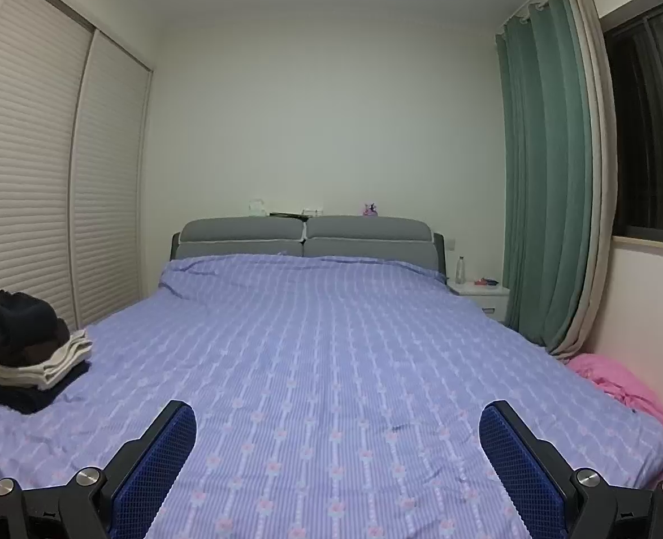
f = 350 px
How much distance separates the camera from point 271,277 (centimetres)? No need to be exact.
about 188 centimetres
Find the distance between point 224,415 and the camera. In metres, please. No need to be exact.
about 0.62 metres
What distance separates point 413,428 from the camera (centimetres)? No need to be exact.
about 59 centimetres
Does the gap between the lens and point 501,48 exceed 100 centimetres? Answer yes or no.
yes
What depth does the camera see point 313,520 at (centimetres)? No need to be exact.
about 38 centimetres
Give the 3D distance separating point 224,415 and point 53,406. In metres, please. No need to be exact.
about 0.42 metres
